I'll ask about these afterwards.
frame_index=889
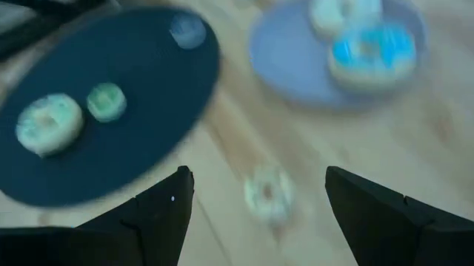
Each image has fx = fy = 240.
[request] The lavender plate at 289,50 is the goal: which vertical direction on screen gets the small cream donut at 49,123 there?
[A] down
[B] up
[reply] B
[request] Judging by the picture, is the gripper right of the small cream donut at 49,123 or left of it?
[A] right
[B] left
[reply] A
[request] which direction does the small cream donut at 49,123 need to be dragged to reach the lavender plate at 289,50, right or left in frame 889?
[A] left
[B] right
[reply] B
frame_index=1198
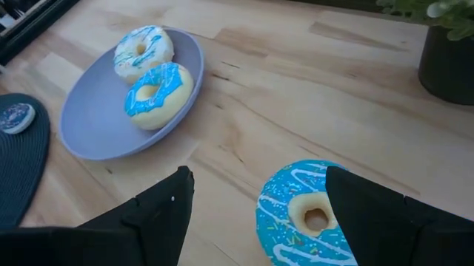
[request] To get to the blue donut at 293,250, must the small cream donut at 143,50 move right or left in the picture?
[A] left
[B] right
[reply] B
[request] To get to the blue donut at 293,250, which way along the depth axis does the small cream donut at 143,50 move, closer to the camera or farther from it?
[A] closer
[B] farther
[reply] A
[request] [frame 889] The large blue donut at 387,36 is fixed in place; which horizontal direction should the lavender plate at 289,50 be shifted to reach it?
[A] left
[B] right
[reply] B
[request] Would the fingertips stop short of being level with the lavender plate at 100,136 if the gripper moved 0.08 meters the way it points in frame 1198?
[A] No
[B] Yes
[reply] B
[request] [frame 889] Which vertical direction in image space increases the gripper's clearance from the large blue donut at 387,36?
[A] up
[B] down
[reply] B
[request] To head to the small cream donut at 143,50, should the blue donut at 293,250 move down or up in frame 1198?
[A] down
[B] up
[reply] B
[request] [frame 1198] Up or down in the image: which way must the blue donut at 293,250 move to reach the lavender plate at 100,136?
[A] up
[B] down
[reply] A
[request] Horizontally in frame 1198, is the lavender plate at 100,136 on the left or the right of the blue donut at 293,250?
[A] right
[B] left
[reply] B
